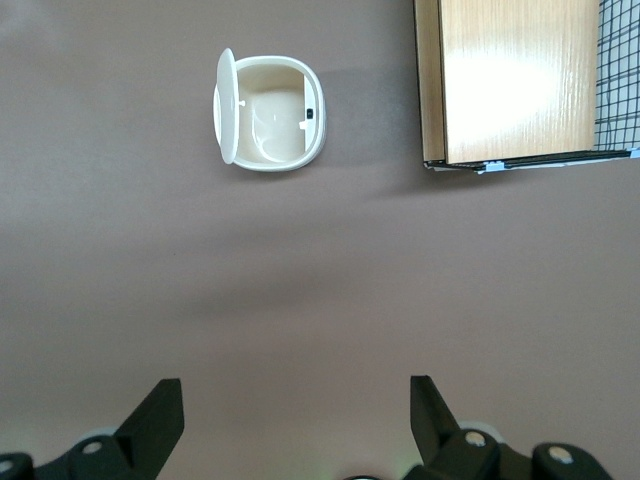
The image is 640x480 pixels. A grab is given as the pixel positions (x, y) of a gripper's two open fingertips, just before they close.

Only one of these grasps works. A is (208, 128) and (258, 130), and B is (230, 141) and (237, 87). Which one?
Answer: A

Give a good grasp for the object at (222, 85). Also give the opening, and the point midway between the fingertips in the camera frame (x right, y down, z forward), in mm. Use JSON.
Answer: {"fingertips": [[204, 121], [262, 92]], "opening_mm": 72, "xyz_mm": [-98, -143, 412]}

